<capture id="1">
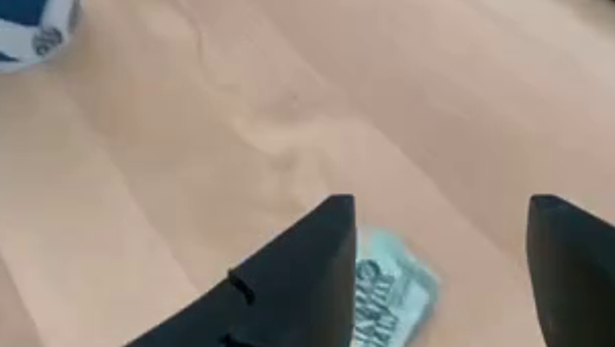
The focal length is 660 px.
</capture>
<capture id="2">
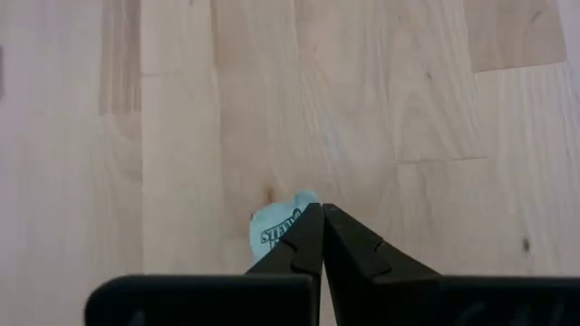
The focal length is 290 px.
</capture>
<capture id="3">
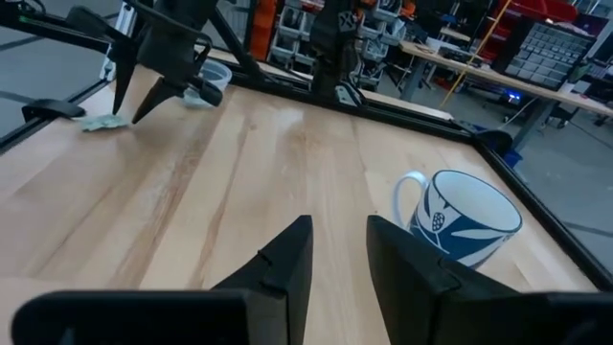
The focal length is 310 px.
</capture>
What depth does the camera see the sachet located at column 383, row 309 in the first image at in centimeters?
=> 21.3
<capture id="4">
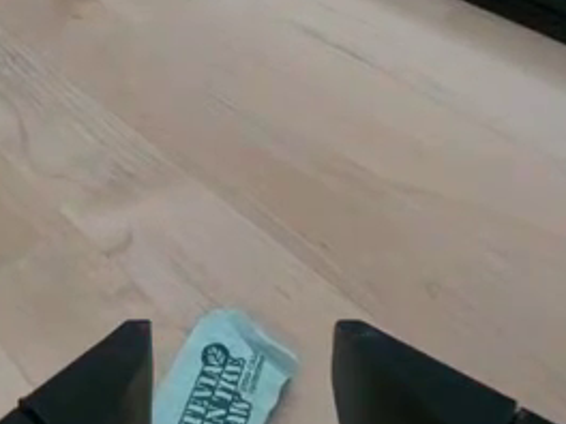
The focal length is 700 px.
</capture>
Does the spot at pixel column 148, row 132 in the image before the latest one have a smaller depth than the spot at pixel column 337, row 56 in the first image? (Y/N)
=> N.
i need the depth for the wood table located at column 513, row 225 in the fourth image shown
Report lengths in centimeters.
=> 24.1
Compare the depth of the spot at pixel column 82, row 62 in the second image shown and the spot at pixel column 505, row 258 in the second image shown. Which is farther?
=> spot at pixel column 82, row 62 in the second image shown
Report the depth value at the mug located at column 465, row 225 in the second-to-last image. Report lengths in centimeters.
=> 25.6
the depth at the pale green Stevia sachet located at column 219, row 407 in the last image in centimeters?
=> 19.4
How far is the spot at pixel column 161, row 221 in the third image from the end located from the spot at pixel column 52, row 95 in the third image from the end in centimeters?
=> 10.2
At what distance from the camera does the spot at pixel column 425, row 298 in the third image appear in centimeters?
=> 6.3
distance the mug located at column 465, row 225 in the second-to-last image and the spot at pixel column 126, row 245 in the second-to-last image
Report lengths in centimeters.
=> 28.8
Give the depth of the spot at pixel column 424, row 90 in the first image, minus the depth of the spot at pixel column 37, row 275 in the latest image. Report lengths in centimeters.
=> 5.1
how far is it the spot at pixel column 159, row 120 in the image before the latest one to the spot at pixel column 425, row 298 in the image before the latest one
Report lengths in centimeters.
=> 44.5
